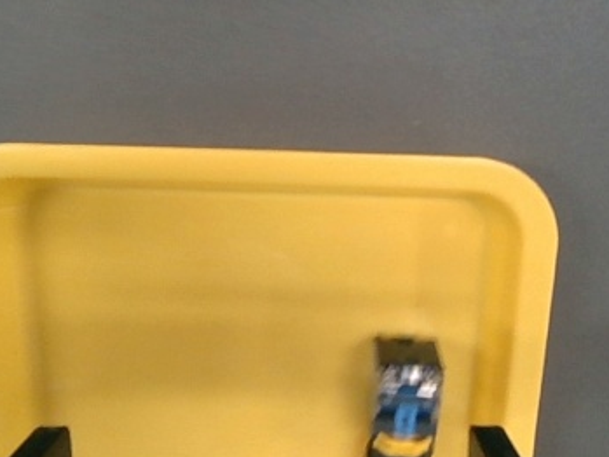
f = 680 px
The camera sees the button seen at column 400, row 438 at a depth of 30.0 cm.
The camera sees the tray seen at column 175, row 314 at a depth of 32.9 cm.
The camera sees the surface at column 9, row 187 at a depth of 29.5 cm.
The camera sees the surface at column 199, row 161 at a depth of 28.6 cm.
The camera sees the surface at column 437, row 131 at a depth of 30.3 cm.
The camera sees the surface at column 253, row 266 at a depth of 32.1 cm.
